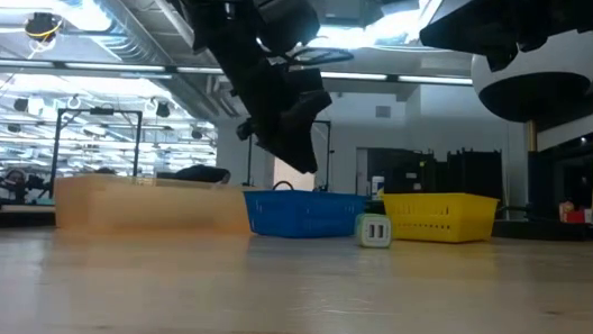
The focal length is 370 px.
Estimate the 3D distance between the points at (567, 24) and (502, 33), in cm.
5.5
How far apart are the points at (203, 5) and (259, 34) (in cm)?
7.2
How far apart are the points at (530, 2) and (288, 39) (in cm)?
26.9
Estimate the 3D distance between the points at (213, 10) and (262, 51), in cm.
7.0
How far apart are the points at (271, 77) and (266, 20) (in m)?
0.065
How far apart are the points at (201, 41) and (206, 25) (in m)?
0.041
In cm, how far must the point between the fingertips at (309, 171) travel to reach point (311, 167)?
1.8
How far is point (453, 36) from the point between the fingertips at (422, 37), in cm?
2.7
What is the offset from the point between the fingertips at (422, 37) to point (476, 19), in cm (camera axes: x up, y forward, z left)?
0.7, -2.2, -3.9
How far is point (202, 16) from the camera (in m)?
0.431
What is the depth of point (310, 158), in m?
0.486
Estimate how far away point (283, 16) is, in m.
0.440
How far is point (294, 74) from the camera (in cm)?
47.1
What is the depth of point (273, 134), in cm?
49.8
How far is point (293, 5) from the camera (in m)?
0.444
